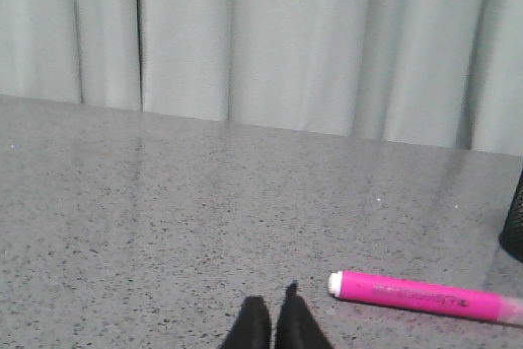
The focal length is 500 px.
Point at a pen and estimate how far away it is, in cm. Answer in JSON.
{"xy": [348, 285], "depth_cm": 28.6}
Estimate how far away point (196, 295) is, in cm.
27.8
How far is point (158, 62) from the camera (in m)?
0.589
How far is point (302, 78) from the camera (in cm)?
61.3
